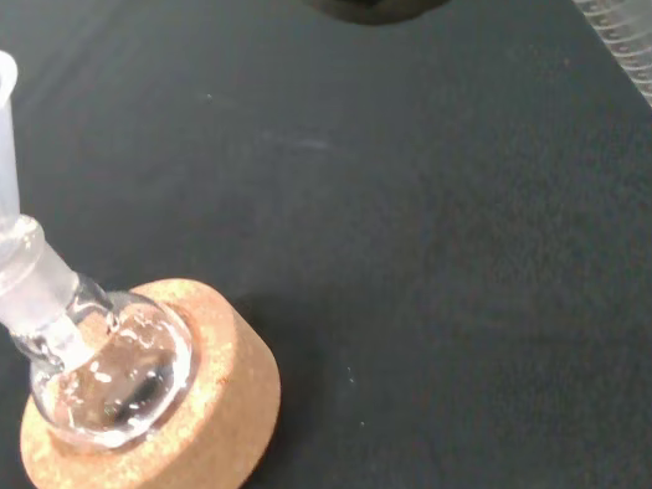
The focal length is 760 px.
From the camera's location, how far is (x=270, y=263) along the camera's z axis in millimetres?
295

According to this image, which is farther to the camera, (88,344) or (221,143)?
(221,143)

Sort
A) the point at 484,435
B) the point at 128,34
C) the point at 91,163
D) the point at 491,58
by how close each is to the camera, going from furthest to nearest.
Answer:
the point at 128,34 → the point at 91,163 → the point at 491,58 → the point at 484,435

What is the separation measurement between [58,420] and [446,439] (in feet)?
0.366

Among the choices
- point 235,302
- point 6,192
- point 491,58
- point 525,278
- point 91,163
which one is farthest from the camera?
point 91,163

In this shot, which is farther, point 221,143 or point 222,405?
point 221,143

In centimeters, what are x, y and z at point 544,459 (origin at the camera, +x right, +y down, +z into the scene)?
(5.7, 5.7, 19.8)

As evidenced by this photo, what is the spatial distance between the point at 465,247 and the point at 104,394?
0.408 ft

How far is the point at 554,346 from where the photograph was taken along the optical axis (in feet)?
0.716

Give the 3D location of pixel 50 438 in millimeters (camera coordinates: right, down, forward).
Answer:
(-85, 60, 235)

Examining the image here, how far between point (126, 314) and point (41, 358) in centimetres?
2.7

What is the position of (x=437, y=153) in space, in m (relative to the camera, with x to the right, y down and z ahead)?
(0.043, -0.035, 0.295)

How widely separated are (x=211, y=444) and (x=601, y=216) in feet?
0.458

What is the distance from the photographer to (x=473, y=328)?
23.4 cm

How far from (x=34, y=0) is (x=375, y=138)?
1.393 ft

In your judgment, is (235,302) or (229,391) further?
(235,302)

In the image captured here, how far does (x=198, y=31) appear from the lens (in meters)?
0.457

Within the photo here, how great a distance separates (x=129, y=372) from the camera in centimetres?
22.4

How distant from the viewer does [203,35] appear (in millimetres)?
450

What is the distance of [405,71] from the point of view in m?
0.340

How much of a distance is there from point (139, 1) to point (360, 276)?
1.113 ft

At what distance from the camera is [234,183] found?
1.117 ft

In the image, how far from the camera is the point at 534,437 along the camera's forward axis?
203 mm
